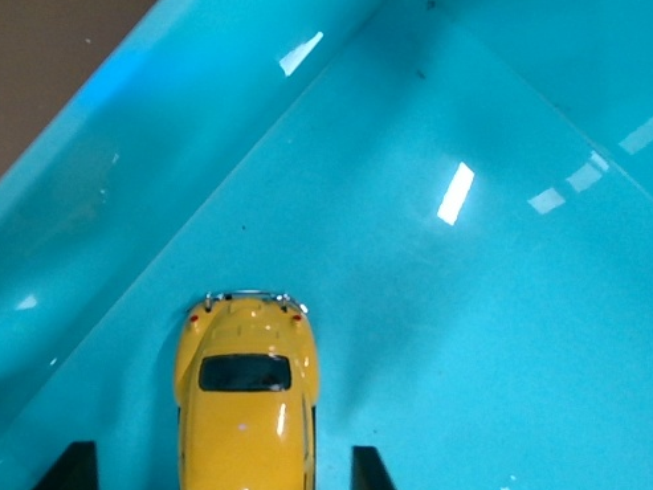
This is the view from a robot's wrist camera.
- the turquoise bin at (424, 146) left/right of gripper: right
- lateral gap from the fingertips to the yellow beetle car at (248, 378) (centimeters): right by 0.7
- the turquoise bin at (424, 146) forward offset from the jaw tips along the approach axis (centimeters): 2.8
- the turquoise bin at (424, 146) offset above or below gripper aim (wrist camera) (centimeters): up by 10.3
